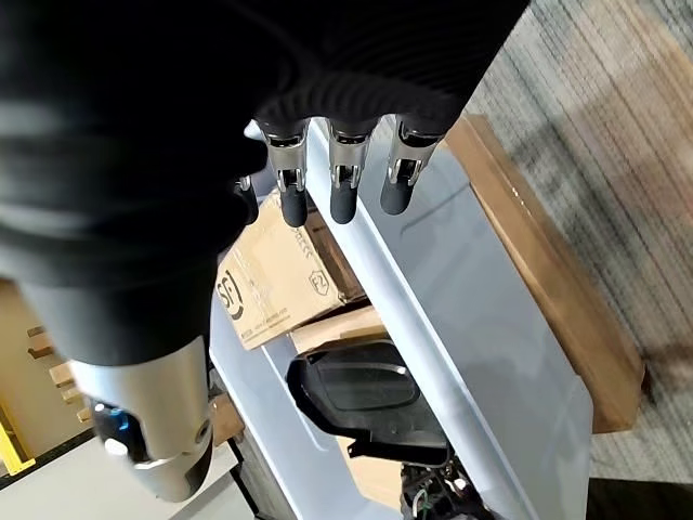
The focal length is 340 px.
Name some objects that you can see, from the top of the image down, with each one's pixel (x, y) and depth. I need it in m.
- cardboard box: [277, 277], 0.378 m
- wooden block: [598, 348], 0.428 m

